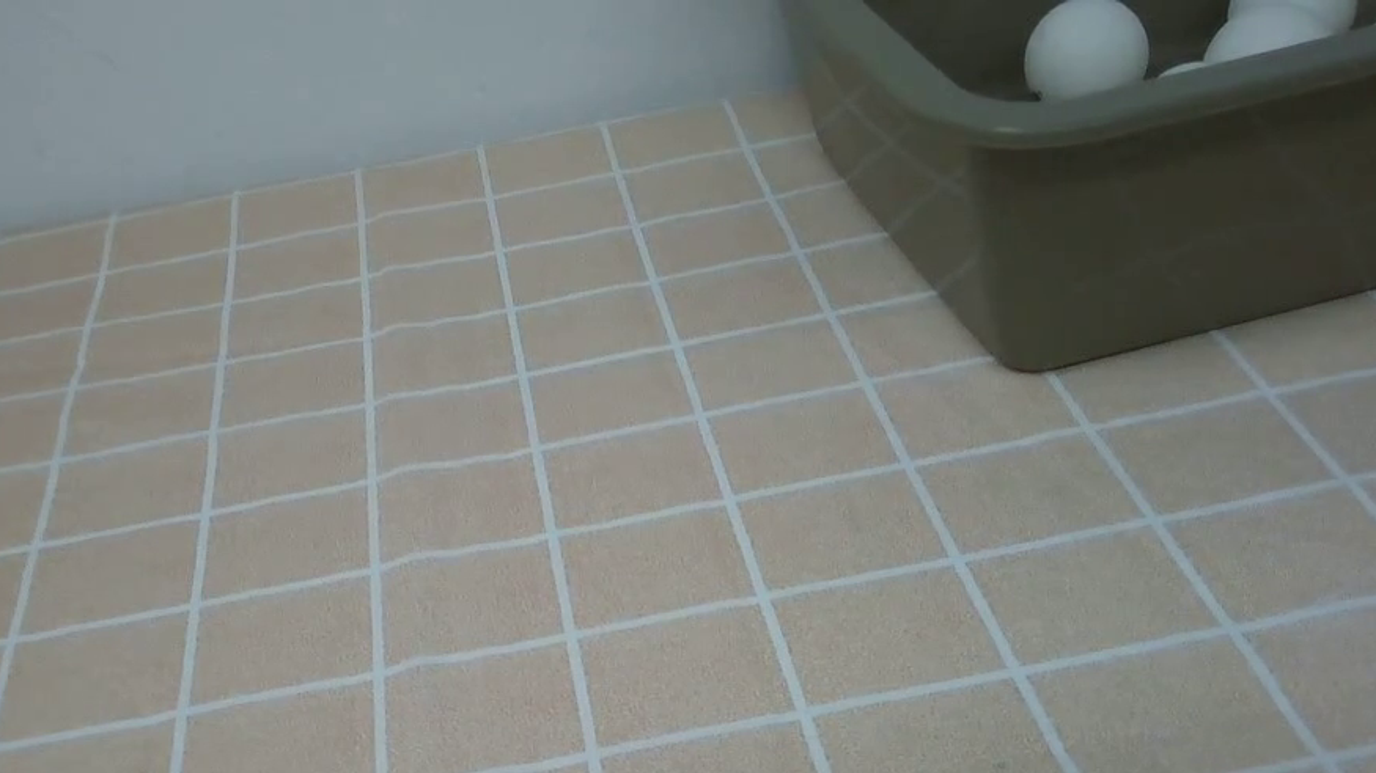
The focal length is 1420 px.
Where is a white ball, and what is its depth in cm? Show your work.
Location: (1065, 57)
Edges: (1026, 49), (1148, 49)
Size in pixels = 1148 - 1026 = 122 px
Real size ~ 3.9 cm
Distance = focal length * real size / size in pixels = 1420 * 3.9 / 122 = 45.4 cm
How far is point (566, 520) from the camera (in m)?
0.377
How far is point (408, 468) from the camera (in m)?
0.405
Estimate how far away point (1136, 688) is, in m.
0.307
